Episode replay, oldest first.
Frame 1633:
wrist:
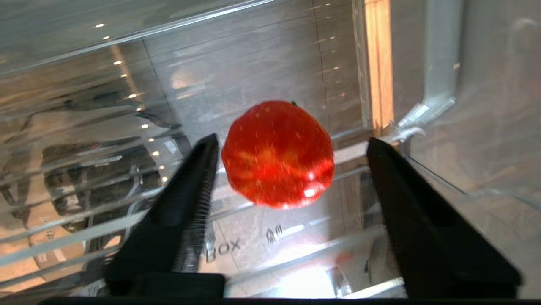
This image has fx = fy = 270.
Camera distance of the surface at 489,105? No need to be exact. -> 0.18 meters
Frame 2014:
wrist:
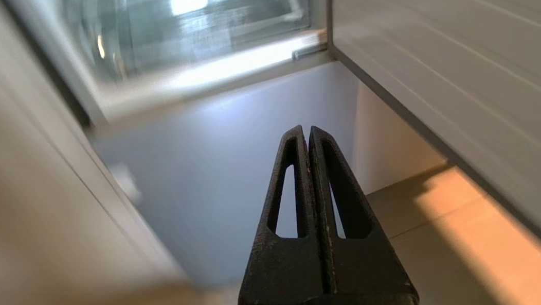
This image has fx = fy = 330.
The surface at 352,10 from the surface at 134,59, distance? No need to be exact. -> 0.45 meters
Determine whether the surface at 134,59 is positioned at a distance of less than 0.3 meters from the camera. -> Nope
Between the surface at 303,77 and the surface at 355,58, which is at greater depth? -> The surface at 303,77
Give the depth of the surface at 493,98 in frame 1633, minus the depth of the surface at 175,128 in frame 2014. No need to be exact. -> -0.56 meters
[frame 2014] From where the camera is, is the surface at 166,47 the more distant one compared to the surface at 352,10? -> Yep
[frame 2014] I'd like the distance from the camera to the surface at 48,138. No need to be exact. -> 0.74 meters
